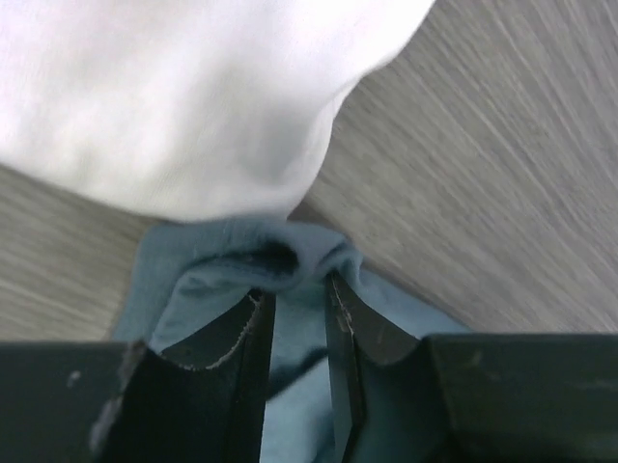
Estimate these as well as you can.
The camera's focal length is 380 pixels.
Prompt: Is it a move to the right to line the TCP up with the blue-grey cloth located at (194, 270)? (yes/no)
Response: no

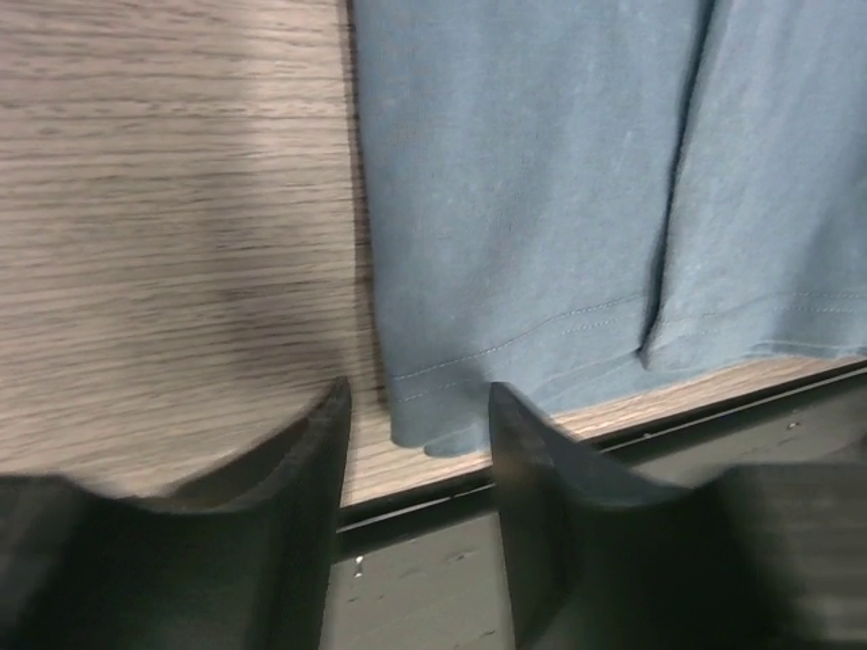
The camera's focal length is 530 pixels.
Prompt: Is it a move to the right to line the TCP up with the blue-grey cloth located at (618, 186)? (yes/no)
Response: yes

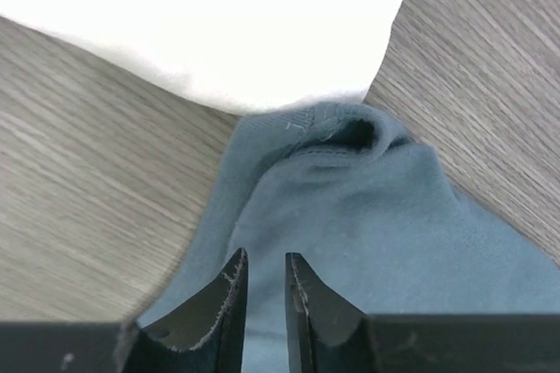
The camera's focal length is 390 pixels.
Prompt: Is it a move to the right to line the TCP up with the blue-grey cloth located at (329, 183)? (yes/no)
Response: yes

